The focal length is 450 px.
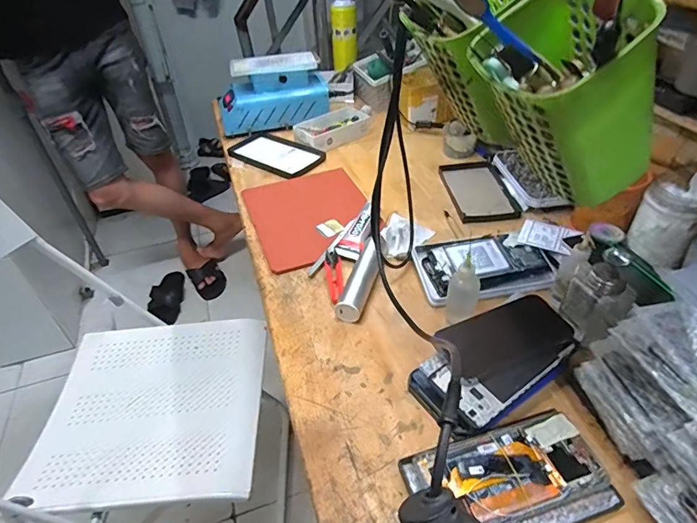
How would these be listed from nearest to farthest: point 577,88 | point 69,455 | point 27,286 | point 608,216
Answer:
point 577,88, point 608,216, point 69,455, point 27,286

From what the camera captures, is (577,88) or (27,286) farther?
(27,286)

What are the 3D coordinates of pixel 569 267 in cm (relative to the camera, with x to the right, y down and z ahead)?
(26.5, 0.7, 53.7)

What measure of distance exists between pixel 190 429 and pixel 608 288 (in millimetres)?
681

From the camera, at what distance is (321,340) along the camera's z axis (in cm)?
55.3

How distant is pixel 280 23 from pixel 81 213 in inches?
39.94

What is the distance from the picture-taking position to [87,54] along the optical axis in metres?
1.078

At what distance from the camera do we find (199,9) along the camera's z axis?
1.924 meters

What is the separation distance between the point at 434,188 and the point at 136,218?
158.3 cm

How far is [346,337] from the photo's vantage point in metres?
0.555

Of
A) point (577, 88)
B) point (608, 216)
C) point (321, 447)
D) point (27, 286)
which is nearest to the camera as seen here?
point (577, 88)

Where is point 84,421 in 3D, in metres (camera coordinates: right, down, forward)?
(-0.472, 0.286, 0.797)

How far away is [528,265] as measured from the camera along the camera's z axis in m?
0.615

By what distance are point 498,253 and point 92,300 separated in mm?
1402

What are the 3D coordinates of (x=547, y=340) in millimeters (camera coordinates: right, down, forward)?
(216, 86, 485)

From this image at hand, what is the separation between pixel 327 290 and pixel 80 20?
49.14 inches

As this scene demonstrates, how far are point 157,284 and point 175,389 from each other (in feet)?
2.811

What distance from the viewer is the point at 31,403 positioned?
124.8cm

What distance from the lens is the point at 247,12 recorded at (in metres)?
1.441

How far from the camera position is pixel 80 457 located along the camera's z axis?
2.445 ft

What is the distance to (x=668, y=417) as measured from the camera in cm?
37.1

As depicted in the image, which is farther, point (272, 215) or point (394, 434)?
point (272, 215)

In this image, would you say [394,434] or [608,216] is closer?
[394,434]
